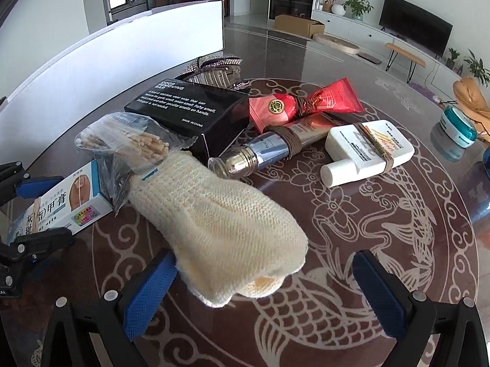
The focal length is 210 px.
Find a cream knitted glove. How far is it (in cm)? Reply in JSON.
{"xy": [220, 219], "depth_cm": 8.5}
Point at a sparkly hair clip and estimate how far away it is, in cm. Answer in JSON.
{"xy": [216, 70], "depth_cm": 16.1}
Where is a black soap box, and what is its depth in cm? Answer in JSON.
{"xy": [189, 107], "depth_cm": 14.1}
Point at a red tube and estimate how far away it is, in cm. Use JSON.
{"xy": [304, 104], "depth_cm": 17.6}
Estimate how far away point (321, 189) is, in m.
0.148
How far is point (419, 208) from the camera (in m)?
0.142
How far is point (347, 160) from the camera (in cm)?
14.1
